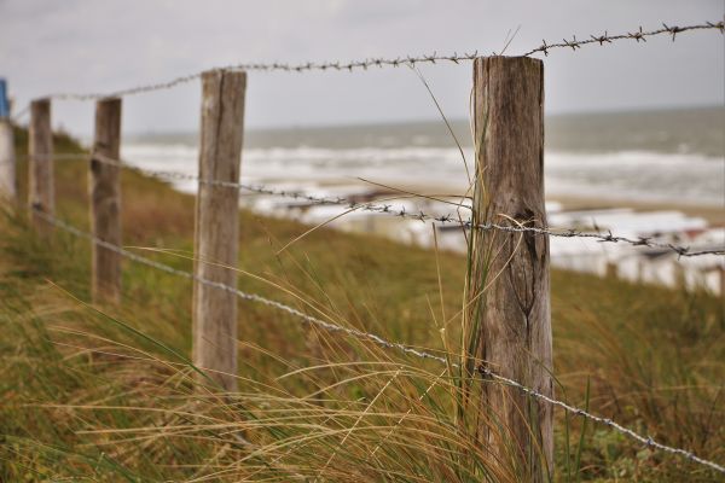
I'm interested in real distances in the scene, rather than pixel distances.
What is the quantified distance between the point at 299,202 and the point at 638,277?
2700cm

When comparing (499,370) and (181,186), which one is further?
(181,186)

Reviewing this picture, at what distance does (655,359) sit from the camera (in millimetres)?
3580

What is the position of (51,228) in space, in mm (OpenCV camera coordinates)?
(-2035, -83, 5887)

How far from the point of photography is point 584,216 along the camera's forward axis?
2650 centimetres

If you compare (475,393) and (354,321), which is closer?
(475,393)

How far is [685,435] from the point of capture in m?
2.95

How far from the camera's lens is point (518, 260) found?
1866 mm

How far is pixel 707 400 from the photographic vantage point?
320 cm

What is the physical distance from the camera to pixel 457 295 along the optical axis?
18.1 ft

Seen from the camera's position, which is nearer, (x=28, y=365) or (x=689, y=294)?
(x=28, y=365)

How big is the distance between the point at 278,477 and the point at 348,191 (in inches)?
1490

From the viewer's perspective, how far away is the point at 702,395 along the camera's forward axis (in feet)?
11.0

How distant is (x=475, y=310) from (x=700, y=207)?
101ft

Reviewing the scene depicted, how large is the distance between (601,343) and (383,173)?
46900 millimetres

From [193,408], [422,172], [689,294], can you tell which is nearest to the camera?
[193,408]

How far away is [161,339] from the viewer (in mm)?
3709

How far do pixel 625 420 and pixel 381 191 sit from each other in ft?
116

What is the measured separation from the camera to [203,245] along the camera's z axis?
3.30 metres

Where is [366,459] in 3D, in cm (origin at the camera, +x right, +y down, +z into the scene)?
(1, 45, 187)

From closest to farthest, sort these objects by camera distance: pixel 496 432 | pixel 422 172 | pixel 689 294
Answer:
pixel 496 432
pixel 689 294
pixel 422 172

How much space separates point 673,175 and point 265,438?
39571 mm

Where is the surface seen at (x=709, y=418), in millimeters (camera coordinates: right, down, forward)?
(1109, 565, 2873)
